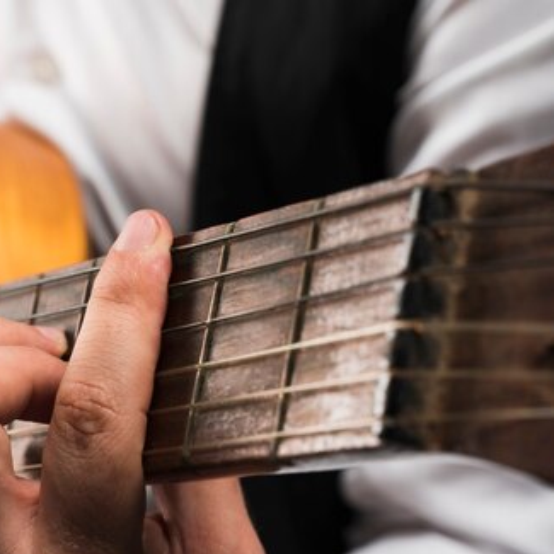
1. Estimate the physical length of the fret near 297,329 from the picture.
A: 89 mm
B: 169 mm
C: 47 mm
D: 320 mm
C: 47 mm
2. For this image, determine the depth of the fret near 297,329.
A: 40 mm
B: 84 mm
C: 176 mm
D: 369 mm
D: 369 mm
